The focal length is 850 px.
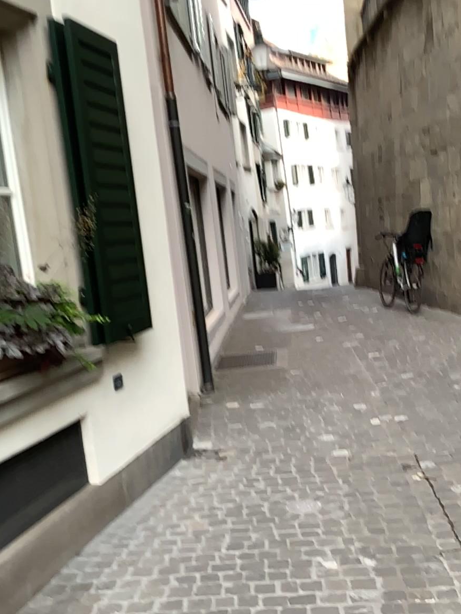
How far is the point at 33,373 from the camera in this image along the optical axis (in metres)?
3.40

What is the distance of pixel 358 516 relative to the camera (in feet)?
13.2

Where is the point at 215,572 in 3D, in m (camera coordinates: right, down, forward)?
(-0.06, 1.11, 3.50)

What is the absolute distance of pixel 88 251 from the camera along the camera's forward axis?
4.14 m

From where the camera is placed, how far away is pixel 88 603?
3.28 metres

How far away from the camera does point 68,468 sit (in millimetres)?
3949

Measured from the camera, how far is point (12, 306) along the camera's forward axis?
10.9 ft

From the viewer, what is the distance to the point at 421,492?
4.27m

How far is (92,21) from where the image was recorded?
4.53 metres

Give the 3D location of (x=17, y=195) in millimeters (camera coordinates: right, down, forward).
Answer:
(-864, -449, 3543)

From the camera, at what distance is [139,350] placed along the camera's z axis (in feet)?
15.8

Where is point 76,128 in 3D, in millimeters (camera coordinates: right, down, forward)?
(-728, -847, 4146)
